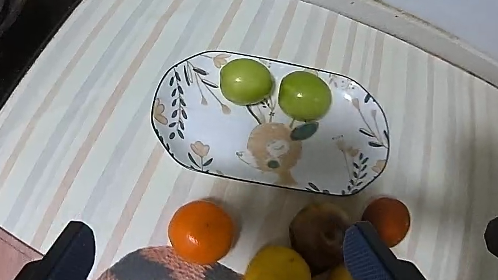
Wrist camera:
Input: Suppose the yellow lemon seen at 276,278 is moved to where the orange seen at 201,229 now sits. Which way does it go in the image, right or left?
Output: Left.
Input: Suppose the oval patterned plate seen at 333,155 gets nudged to the right in the picture; would it end up more centred?
Output: No.
Input: If the orange seen at 201,229 is struck on the side facing away from the yellow lemon, which way does it get knocked from the camera's view, right or left?
Output: Right.
Input: To make the centring error on the oval patterned plate seen at 333,155 worse, should the camera be rotated right or left?
Output: Left.
Input: If a sorter got both items wrong, which would it have put in the 'small' bin: the oval patterned plate seen at 333,155 or the orange seen at 201,229?
Output: The oval patterned plate.
Input: Scanning the photo bottom row first and moving up, which gets encountered earlier, the orange seen at 201,229 or the yellow lemon?
Output: The yellow lemon.
